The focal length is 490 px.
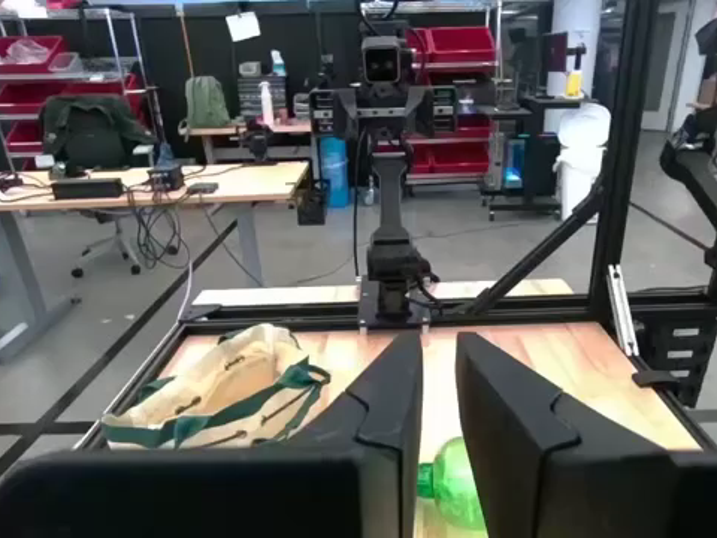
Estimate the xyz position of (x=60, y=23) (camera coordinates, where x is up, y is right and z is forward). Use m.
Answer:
(2.135, -2.579, 4.402)

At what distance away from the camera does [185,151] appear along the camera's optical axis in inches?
183.24

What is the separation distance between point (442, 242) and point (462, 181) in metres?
1.277

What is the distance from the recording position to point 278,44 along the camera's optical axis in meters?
4.494

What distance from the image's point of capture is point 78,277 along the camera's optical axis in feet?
10.965

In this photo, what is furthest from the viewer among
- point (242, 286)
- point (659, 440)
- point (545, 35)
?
point (545, 35)

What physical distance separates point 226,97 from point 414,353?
194.76 inches

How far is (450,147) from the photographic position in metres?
4.584

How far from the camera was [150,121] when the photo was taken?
4585 mm

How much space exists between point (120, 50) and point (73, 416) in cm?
366.3

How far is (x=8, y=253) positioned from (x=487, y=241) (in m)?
2.961

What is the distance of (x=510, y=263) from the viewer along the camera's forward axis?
10.585 ft

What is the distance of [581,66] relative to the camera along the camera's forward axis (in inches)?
143.91

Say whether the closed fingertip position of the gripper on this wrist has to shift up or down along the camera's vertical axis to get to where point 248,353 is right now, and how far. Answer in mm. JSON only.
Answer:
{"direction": "down", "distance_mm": 80}

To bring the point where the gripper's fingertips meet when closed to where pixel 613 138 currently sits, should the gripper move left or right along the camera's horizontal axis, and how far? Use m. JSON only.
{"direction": "right", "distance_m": 0.370}

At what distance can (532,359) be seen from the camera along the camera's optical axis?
729 mm

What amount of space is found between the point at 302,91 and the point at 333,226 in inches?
57.06

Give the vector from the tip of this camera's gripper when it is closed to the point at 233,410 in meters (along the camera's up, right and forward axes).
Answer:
(-0.111, -0.134, 0.349)

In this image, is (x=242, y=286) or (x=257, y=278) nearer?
(x=257, y=278)

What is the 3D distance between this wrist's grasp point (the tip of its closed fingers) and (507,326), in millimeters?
760

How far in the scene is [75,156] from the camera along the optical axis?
10.697ft

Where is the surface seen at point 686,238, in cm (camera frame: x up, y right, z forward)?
(23.3, 249.9, 347.7)

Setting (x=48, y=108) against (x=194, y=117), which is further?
(x=194, y=117)

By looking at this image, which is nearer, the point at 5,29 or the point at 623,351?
the point at 623,351

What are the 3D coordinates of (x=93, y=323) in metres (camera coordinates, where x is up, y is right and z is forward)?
(-0.300, -1.443, 2.749)

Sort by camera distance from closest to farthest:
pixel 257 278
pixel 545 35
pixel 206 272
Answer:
pixel 257 278, pixel 206 272, pixel 545 35

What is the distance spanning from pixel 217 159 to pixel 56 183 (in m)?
2.047
